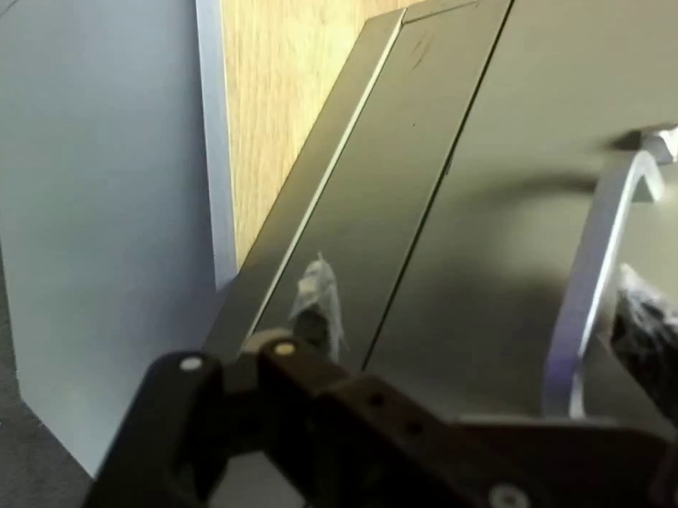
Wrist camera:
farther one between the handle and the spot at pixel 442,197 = spot at pixel 442,197
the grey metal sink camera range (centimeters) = Not in view.
